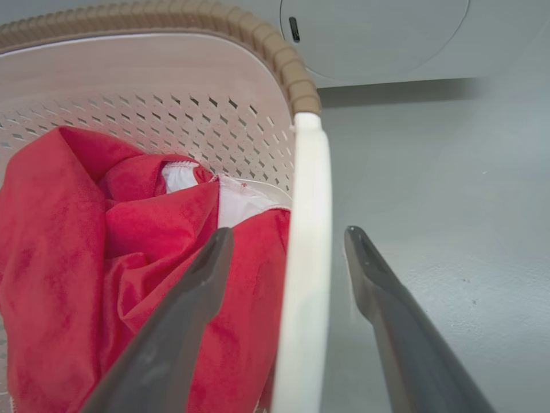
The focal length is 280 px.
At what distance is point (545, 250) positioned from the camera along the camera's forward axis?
178mm

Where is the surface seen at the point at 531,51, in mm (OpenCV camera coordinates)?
(217, -132, 224)

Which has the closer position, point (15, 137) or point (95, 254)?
point (95, 254)

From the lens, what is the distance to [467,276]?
18.7cm

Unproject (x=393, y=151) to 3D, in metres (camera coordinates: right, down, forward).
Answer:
(0.099, -0.046, 0.232)

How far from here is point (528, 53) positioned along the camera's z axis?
0.23m

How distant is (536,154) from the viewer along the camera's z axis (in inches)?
7.83

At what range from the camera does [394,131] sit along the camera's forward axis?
0.24 m

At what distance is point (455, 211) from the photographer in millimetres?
204

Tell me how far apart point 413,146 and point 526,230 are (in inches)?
4.06

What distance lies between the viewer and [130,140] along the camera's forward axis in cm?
22.3

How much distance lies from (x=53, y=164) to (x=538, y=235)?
12.90 inches

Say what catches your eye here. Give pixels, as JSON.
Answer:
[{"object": "handle", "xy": [306, 190]}]

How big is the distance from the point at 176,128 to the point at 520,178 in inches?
10.17

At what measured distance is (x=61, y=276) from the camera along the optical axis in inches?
6.05

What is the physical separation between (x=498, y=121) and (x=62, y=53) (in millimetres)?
313
